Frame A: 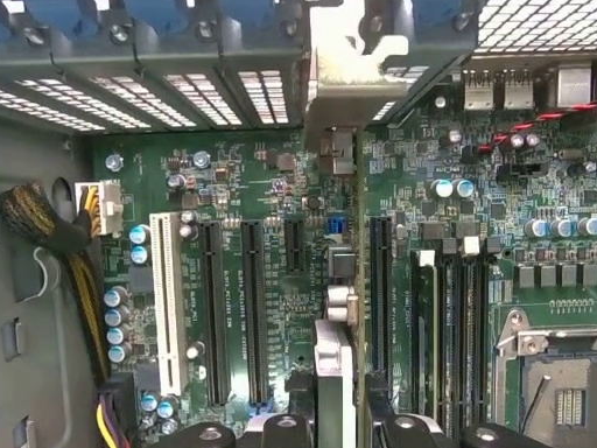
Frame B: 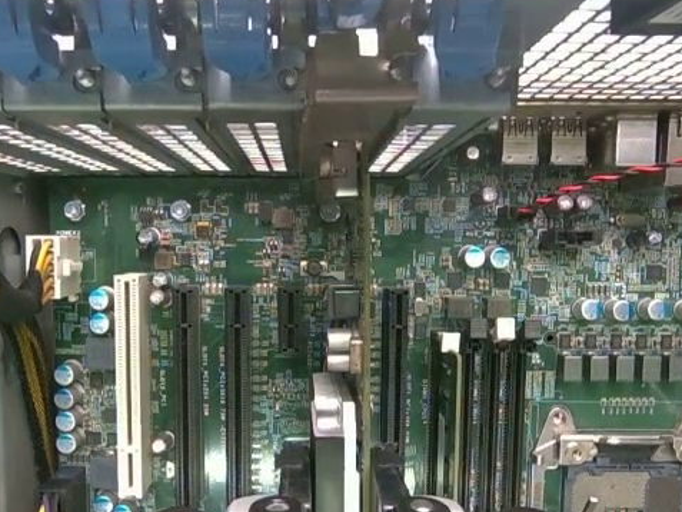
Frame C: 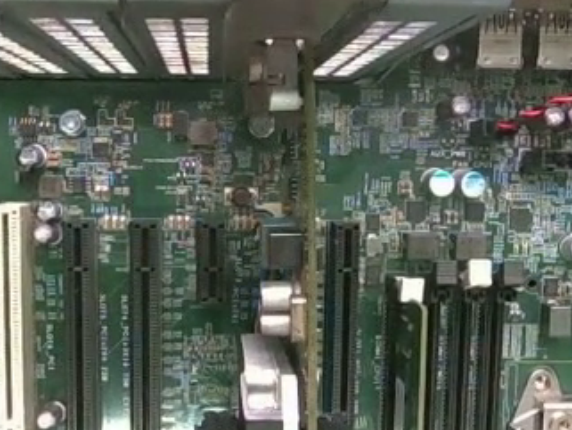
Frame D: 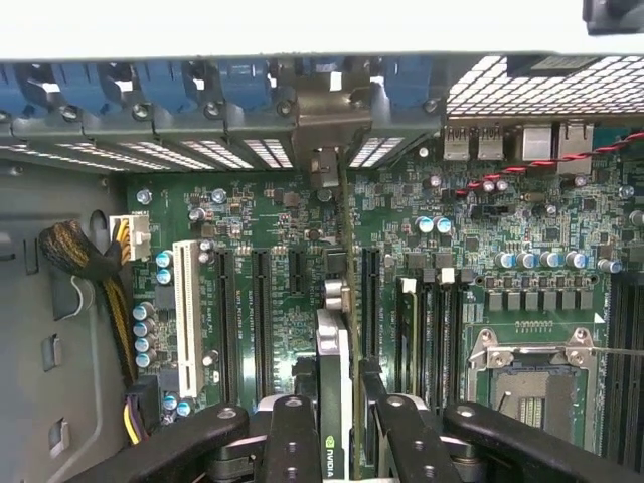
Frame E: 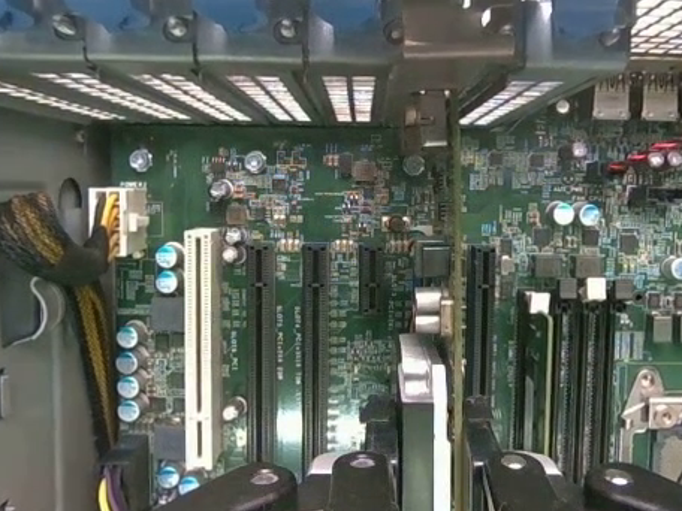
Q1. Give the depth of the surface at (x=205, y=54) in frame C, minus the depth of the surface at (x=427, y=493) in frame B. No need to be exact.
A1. -6 cm

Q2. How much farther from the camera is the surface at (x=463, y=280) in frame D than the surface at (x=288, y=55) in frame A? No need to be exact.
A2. 9 cm

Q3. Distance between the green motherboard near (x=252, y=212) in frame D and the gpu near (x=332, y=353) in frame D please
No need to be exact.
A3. 11 cm

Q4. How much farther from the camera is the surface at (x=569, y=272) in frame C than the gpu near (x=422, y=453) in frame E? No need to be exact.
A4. 9 cm

